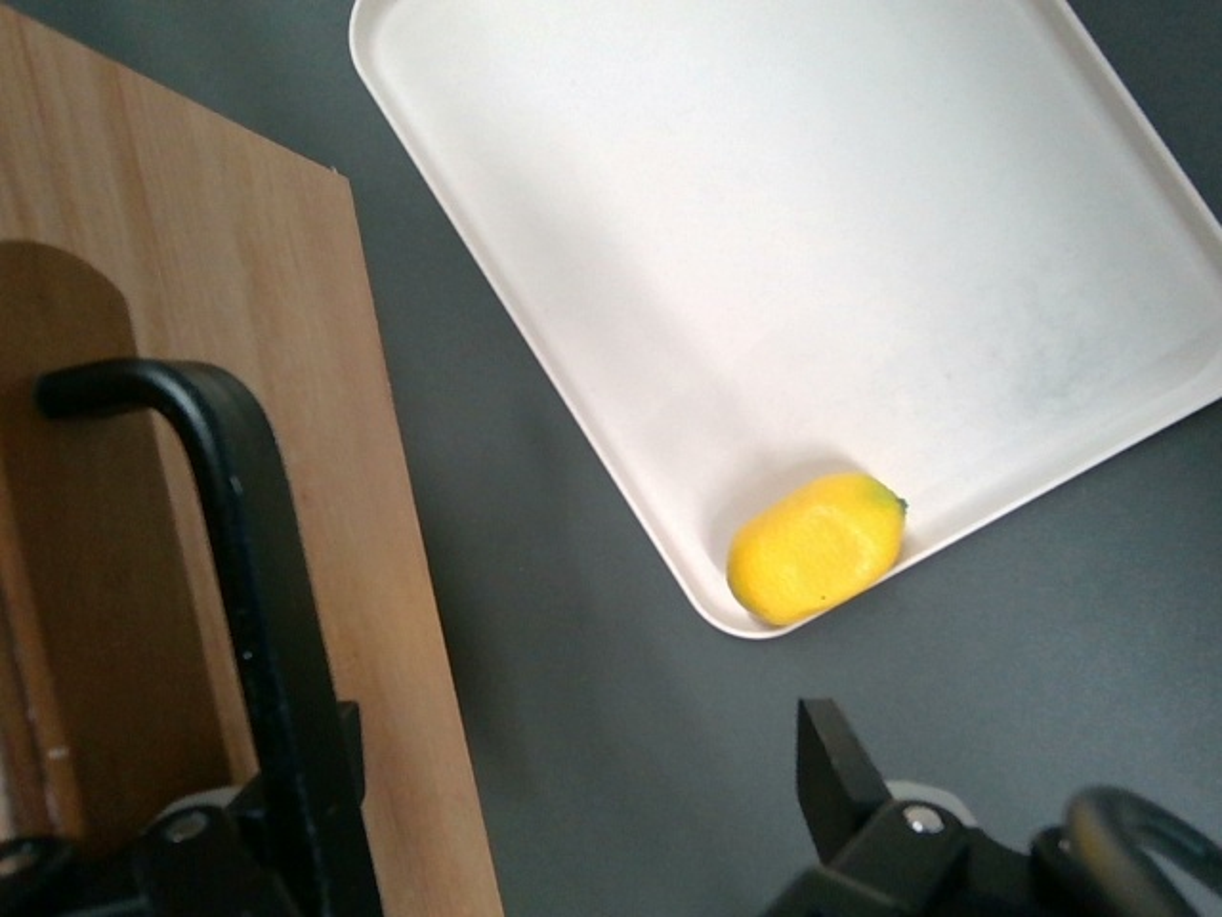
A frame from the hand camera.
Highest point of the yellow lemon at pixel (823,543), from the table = 4.6 centimeters.
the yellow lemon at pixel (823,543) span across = 5.0 centimeters.
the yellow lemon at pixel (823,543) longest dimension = 8.1 centimeters.
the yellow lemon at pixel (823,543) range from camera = 30.6 centimeters.
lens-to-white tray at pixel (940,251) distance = 32.3 centimeters.
